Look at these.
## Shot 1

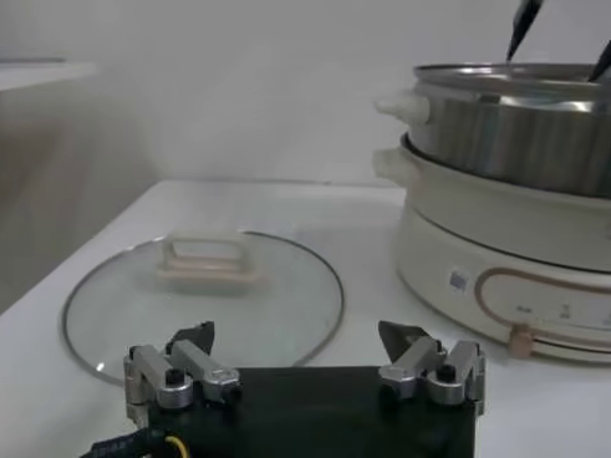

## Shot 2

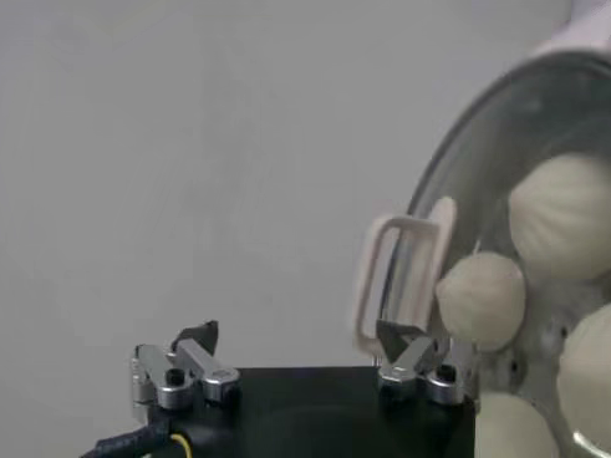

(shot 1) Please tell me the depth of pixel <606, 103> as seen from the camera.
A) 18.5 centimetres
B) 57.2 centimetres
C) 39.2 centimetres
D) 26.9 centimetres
D
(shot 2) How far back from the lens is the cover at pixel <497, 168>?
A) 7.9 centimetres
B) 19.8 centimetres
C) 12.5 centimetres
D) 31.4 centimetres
D
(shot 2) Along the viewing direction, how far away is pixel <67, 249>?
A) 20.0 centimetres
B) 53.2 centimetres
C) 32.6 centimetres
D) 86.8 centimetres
B
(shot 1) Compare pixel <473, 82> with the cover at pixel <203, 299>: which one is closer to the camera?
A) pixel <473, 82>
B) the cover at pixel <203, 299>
A
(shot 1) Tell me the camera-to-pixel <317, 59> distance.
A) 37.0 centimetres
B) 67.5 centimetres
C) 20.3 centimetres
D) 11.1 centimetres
B
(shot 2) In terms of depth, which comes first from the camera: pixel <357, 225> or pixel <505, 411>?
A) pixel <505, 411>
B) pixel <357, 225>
A
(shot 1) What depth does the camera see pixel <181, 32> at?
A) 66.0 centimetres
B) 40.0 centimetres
A
